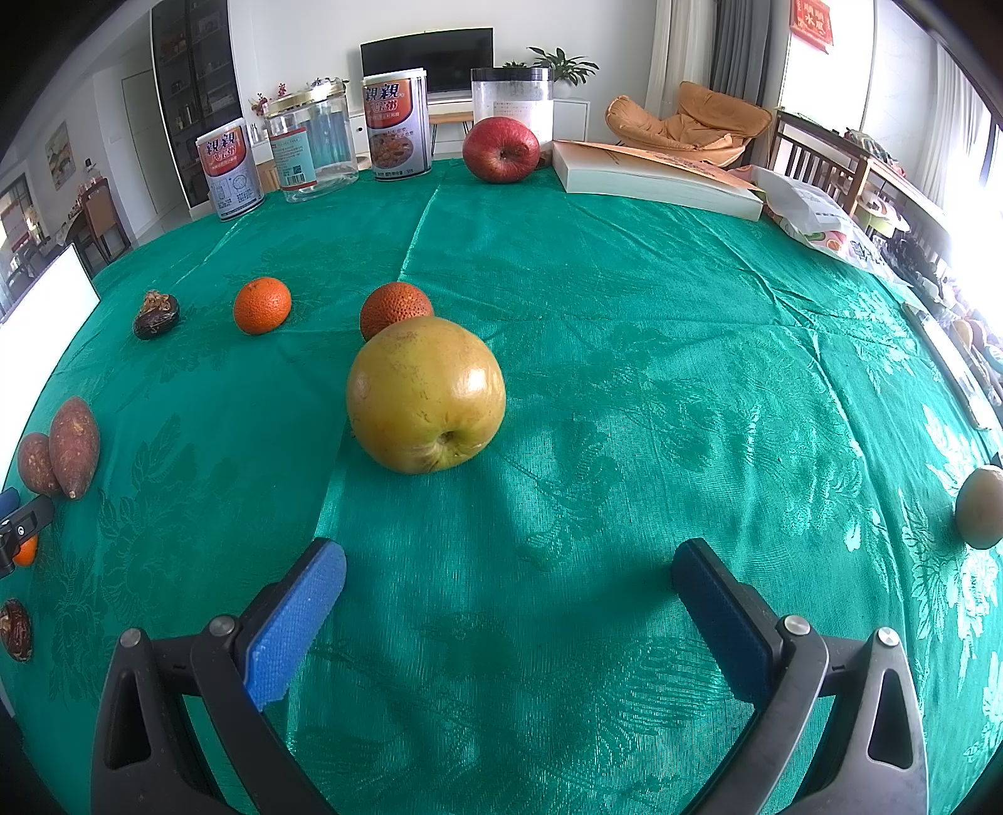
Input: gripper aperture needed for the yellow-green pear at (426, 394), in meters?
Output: Around 0.047 meters.
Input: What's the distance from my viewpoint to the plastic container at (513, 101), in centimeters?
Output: Around 26.6 centimeters.
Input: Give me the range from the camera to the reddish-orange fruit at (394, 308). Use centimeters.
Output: Around 14.0 centimeters.
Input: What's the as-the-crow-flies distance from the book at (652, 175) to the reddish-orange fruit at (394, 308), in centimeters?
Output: Around 27.5 centimeters.
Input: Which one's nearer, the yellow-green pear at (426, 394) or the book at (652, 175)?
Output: The yellow-green pear.
